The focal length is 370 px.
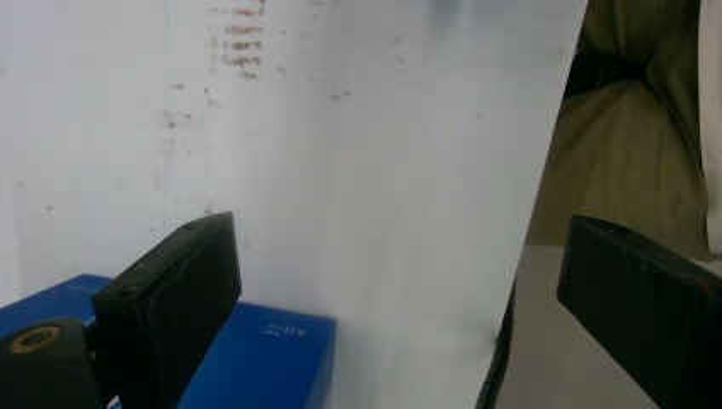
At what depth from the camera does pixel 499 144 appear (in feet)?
0.890

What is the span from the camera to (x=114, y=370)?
0.208 ft

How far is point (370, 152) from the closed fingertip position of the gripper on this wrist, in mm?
178

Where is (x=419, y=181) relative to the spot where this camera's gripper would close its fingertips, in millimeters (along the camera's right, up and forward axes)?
(35, 25, 171)

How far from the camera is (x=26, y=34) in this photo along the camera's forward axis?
299 mm

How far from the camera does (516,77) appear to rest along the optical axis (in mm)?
260

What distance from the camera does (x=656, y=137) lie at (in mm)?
327

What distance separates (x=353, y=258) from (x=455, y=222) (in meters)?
0.087

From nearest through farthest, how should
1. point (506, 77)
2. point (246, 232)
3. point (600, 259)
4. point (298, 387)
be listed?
point (600, 259)
point (298, 387)
point (506, 77)
point (246, 232)

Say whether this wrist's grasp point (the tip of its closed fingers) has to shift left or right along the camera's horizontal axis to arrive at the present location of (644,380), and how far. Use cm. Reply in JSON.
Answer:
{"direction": "right", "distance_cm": 4.5}

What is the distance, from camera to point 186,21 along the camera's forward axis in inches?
11.04

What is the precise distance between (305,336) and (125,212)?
194 millimetres

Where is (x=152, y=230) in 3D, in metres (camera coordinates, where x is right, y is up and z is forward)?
(-0.185, -0.023, 0.325)

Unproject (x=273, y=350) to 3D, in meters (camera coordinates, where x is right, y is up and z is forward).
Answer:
(-0.065, -0.107, 0.272)

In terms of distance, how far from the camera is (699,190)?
308 mm

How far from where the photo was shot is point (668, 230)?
33.1 cm

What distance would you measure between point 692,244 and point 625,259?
14.29 inches

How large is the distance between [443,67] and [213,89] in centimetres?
17.7

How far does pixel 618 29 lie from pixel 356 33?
10.68 inches

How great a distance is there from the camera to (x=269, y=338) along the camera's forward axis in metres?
0.284

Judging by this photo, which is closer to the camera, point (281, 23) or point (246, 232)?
point (281, 23)

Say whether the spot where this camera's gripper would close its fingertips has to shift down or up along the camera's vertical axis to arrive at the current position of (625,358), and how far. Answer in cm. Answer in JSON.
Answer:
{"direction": "down", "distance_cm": 2.4}

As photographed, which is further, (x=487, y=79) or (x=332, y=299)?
(x=332, y=299)

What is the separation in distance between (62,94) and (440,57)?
0.311 metres

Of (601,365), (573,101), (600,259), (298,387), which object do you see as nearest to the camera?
(600,259)

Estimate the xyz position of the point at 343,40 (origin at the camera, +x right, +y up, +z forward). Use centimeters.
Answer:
(-1.3, 12.0, 26.9)
